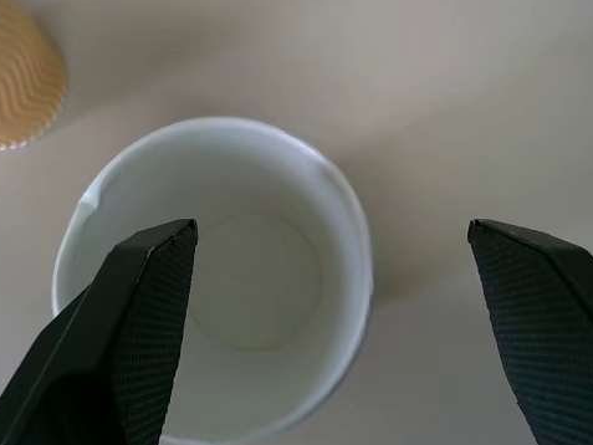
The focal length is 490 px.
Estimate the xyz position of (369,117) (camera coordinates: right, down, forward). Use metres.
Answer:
(0.032, -0.045, 0.211)

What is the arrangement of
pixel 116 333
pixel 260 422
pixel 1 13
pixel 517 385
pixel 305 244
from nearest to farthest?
pixel 116 333
pixel 517 385
pixel 260 422
pixel 1 13
pixel 305 244

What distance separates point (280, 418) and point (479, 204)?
0.131 meters

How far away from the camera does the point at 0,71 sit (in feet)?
0.520

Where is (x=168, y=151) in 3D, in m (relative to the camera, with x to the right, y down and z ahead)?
(-0.033, -0.019, 0.126)

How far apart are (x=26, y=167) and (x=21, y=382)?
0.591 feet

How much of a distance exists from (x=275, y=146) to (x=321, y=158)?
0.013 meters

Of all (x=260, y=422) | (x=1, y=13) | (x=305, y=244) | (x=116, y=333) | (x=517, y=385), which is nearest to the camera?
(x=116, y=333)

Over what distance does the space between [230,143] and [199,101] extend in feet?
0.314

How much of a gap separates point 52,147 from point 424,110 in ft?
0.540

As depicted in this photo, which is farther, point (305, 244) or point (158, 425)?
point (305, 244)

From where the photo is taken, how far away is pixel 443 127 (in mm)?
210

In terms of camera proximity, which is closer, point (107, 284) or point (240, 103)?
point (107, 284)

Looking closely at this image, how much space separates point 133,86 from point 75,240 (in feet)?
0.375

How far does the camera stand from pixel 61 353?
6.1cm

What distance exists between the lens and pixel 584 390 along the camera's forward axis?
0.068 meters

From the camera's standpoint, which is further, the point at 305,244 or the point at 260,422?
the point at 305,244

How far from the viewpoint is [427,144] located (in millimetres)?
209

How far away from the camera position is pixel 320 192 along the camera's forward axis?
0.126m

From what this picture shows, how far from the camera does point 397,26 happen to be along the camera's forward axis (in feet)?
0.704

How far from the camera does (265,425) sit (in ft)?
0.358

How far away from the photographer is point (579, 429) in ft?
0.228

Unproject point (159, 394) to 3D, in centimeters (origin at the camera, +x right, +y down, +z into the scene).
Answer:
(-2.2, 2.7, 7.8)
